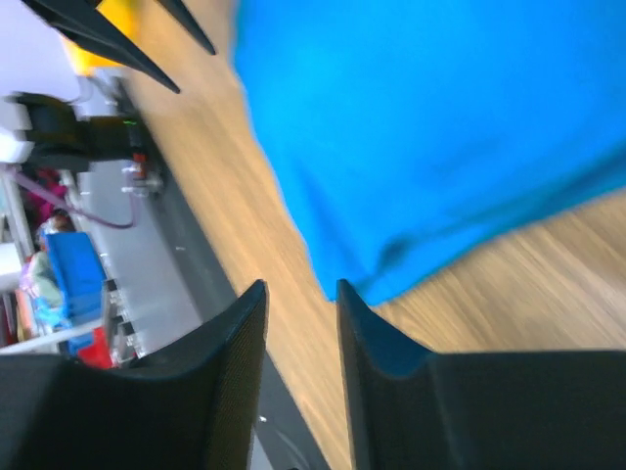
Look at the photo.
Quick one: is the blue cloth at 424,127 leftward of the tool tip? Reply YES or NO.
NO.
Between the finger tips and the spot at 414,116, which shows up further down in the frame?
The finger tips.
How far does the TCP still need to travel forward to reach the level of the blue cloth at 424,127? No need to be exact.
8cm.
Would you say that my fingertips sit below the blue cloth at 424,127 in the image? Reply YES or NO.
YES.
